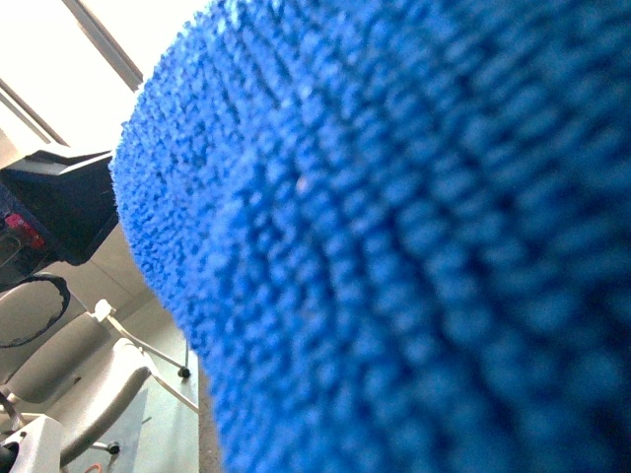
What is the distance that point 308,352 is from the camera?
6.2 centimetres

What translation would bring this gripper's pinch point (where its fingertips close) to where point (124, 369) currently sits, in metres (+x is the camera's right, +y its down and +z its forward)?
(-0.686, 0.432, 1.284)

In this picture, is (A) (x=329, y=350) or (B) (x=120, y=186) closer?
(A) (x=329, y=350)

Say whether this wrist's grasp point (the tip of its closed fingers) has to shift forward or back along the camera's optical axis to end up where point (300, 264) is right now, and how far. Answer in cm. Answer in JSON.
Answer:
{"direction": "back", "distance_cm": 3.4}

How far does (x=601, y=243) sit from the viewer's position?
2.10 inches

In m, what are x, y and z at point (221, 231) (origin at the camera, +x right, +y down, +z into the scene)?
(-0.018, -0.002, 0.075)

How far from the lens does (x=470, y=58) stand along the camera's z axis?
0.208ft

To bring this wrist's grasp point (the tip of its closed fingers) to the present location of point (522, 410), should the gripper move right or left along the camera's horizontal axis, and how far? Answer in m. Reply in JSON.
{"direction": "right", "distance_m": 0.019}

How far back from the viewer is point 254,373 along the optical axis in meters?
0.067

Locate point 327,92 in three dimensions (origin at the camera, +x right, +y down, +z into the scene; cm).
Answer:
(0.2, -2.6, 6.9)

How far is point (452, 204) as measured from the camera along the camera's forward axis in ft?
0.199

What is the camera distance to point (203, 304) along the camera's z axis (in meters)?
0.080

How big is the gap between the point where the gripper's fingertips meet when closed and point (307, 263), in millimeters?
40

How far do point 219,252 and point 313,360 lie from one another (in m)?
0.028

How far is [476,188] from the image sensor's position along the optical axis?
0.060m

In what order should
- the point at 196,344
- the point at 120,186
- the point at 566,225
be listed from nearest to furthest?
the point at 566,225, the point at 196,344, the point at 120,186

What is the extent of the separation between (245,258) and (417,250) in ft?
0.099

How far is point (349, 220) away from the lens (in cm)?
6.5

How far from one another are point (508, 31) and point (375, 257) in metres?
0.042

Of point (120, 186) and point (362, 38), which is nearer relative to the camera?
point (362, 38)

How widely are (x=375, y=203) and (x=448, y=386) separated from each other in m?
0.029

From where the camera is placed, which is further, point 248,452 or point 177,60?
point 177,60

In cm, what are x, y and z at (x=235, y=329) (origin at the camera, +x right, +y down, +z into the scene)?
(-1.5, 1.6, 7.2)

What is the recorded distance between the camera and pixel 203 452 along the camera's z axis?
41.7cm

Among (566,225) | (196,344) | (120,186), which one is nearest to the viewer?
(566,225)

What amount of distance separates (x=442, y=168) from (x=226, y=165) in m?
0.041
